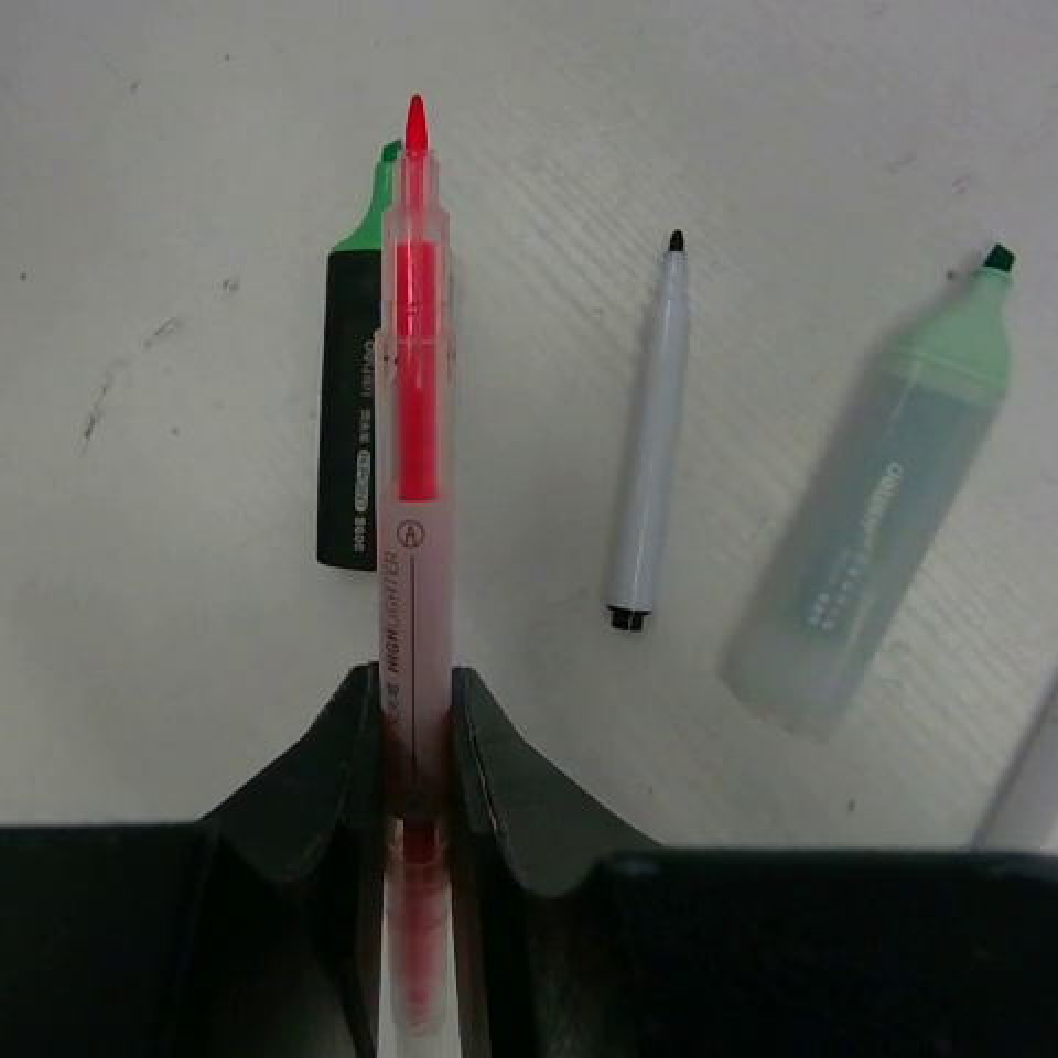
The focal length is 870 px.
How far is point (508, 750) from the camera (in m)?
0.101
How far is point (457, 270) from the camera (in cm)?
20.5
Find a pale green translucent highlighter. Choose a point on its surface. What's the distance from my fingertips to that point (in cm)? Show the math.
Where the fingertips would meet: at (414, 647), depth ≈ 14.9 cm
Pale green translucent highlighter: at (893, 472), depth ≈ 17.0 cm
Forward = object depth - fingertip depth = 17.0 - 14.9 = 2.1 cm
Right of the fingertips ≈ 9.4 cm
Down from the fingertips ≈ -3.2 cm
Distance = sqrt(forward^2 + right^2 + down^2) = sqrt(2.1^2 + 9.4^2 + (-3.2)^2) = 10.1 cm
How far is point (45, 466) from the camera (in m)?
0.239
